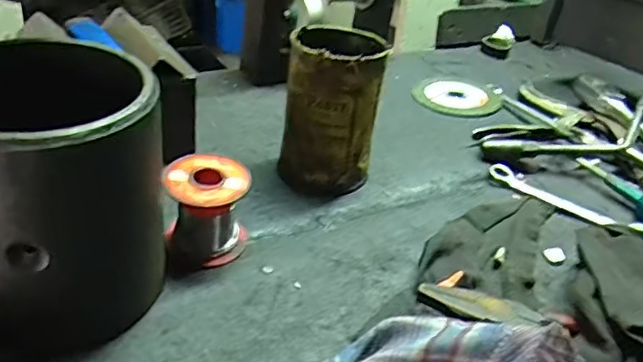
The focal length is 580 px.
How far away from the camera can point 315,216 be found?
43.6cm

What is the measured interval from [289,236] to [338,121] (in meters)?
0.09

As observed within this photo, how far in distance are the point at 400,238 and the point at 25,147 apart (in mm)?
265

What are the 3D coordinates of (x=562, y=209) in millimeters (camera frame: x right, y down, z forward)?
(200, 24, 481)

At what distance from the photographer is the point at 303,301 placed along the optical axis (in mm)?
359

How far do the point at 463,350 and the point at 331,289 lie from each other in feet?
0.37

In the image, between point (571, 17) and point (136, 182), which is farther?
point (571, 17)

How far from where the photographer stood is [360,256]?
401mm

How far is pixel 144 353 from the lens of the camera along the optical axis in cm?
31.6

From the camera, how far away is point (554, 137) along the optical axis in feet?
1.91

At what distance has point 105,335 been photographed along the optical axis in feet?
1.03

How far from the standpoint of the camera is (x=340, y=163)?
1.457 feet

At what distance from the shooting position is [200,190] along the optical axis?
354 millimetres

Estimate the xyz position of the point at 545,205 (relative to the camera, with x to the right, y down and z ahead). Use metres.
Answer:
(0.189, 0.020, 0.488)

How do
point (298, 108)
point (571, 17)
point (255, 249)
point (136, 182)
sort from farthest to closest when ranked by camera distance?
point (571, 17)
point (298, 108)
point (255, 249)
point (136, 182)

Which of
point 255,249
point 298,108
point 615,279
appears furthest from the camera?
point 298,108

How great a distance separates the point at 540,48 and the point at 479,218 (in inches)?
22.34

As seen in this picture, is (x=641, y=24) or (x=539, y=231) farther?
(x=641, y=24)

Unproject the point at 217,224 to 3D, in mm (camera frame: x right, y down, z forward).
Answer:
(-69, 29, 382)

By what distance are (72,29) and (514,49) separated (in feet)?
2.03

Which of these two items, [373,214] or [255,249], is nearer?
[255,249]

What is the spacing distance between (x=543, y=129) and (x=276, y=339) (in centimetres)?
37.6

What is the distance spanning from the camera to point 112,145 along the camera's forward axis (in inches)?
10.12
